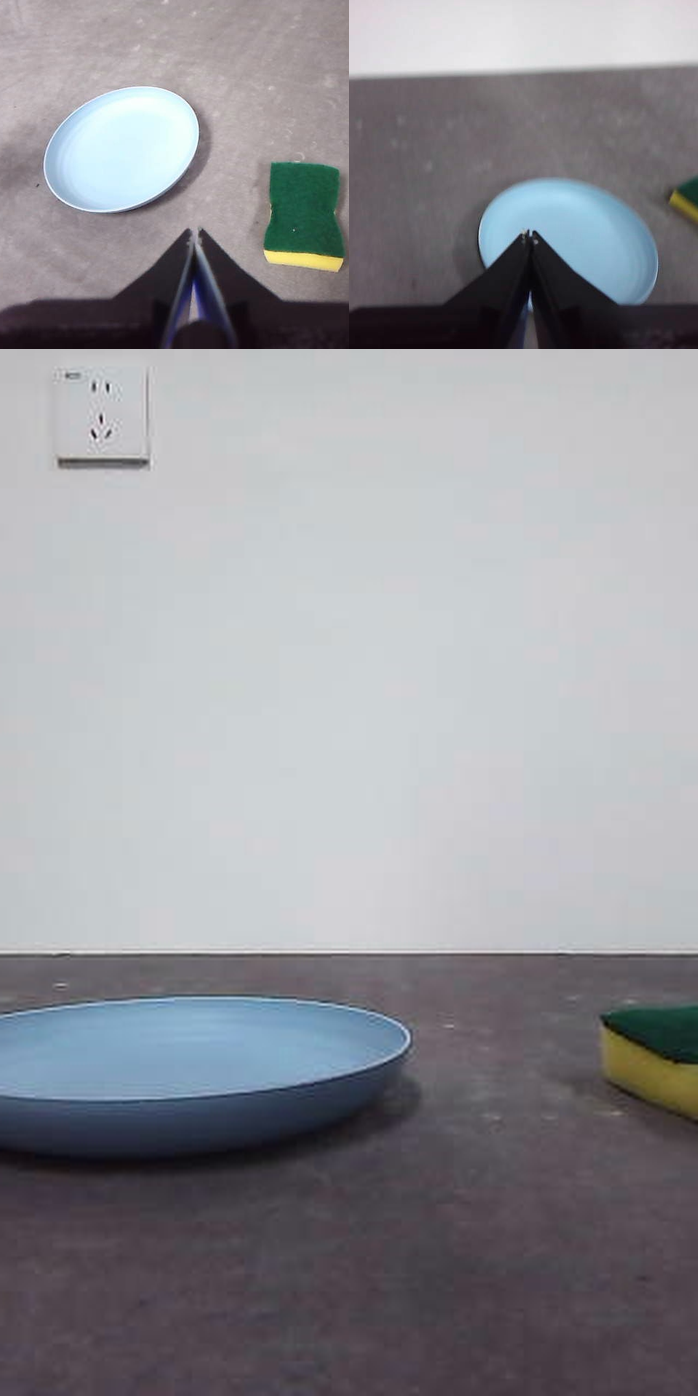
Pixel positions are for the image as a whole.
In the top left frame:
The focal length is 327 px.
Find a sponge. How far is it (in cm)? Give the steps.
Location: (305, 215)
Opposite edges: (302, 266), (312, 164)
Size in pixels = sqrt((312 - 302)**2 + (266 - 164)**2) = 102 px
Actual size ~ 10.3 cm
Depth = focal length * actual size / size in pixels = 327 * 10.3 / 102 = 33.0 cm
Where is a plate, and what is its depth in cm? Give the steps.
Location: (122, 147)
Opposite edges: (47, 181), (196, 119)
Size in pixels = sqrt((196 - 47)**2 + (181 - 119)**2) = 161 px
Actual size ~ 19.6 cm
Depth = focal length * actual size / size in pixels = 327 * 19.6 / 161 = 39.8 cm
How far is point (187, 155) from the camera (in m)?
0.398
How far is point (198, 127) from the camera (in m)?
0.440
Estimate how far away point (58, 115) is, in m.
0.501
